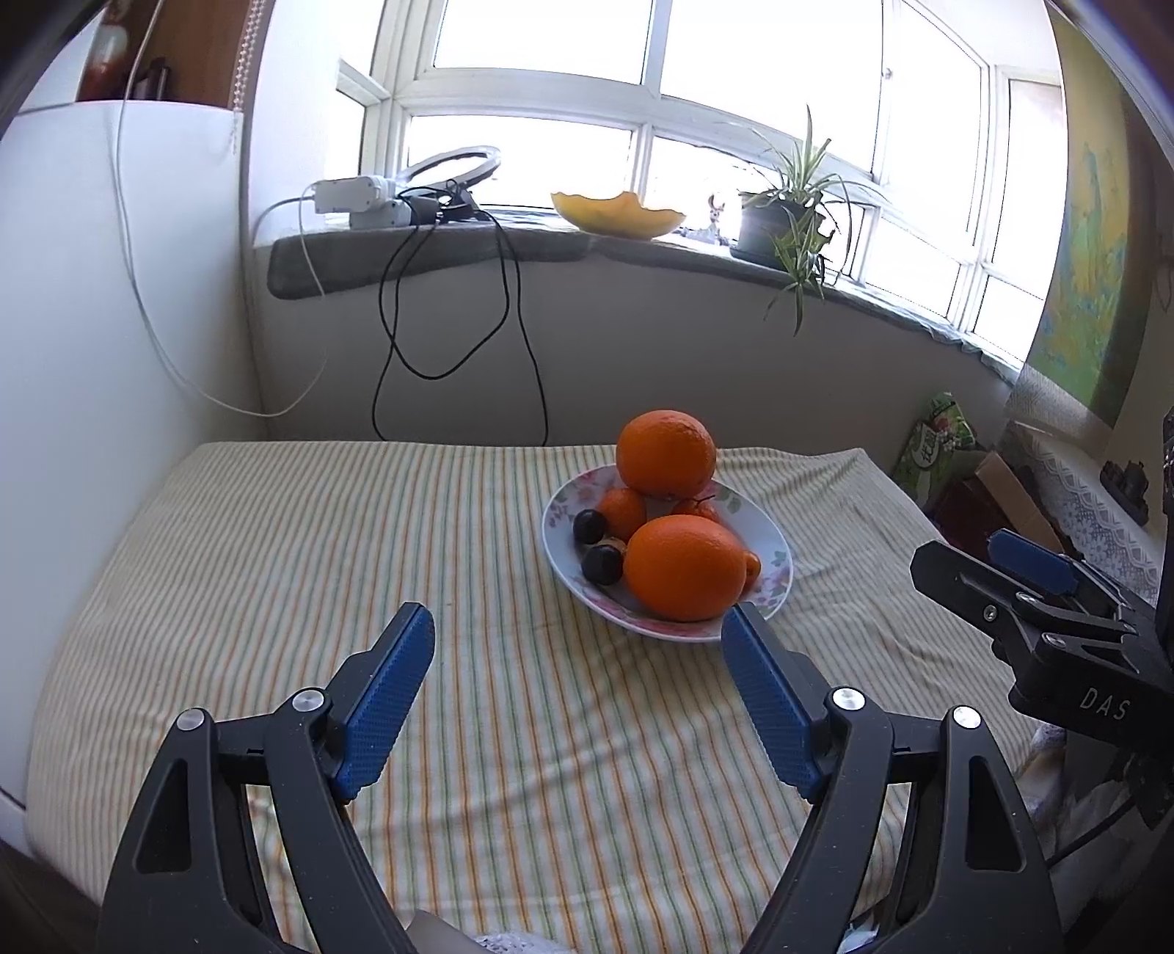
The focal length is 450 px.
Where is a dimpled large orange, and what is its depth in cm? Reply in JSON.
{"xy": [666, 455], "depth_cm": 30.0}
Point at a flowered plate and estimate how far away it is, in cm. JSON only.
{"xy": [577, 494], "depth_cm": 33.6}
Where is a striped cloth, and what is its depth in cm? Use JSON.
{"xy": [577, 783], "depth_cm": 18.5}
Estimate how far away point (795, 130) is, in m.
1.00
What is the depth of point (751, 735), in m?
0.21
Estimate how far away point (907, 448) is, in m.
0.76
